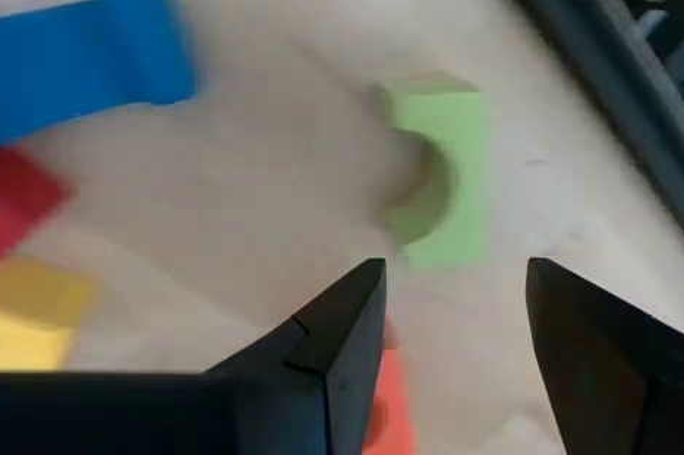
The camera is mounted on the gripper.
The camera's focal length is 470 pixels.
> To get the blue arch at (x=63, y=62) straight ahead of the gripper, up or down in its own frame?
up
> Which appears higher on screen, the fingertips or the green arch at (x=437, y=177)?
the green arch at (x=437, y=177)
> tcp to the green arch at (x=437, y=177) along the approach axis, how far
6.9cm
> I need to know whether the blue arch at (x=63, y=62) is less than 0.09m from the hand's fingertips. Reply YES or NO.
NO
